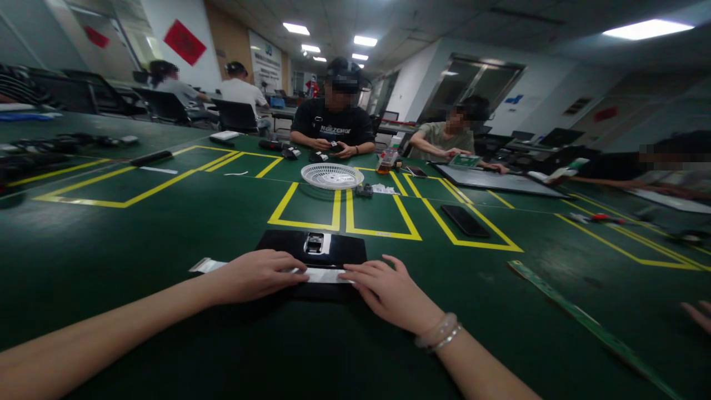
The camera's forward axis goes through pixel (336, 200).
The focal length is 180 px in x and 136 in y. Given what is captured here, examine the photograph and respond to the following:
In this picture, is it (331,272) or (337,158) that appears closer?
(331,272)

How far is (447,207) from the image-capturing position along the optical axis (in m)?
0.608

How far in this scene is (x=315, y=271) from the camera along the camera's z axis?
31.9 cm

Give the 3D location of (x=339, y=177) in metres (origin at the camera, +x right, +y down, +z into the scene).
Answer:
(0.010, -0.112, 0.651)

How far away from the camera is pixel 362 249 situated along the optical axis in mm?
386

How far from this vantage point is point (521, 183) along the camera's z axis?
923mm

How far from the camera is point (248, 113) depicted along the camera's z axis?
201.3 cm

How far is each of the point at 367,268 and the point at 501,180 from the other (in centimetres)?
104.3

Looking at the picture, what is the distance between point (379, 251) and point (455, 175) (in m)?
0.803

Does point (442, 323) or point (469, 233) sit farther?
point (469, 233)

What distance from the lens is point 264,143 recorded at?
88.2cm

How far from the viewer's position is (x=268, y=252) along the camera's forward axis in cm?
29.8

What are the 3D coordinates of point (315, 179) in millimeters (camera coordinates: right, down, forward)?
(-72, -95, 618)

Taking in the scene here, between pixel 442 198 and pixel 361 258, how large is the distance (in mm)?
497

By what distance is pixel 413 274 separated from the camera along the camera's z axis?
356 mm

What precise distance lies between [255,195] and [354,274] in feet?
1.433

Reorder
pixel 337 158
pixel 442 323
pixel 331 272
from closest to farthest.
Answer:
pixel 442 323, pixel 331 272, pixel 337 158

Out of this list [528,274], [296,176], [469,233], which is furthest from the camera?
[296,176]

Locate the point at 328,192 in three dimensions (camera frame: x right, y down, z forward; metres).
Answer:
(-0.025, -0.033, 0.603)

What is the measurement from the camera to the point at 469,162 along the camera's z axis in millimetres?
1005

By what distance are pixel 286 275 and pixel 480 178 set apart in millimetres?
1090

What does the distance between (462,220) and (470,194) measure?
28.0 cm
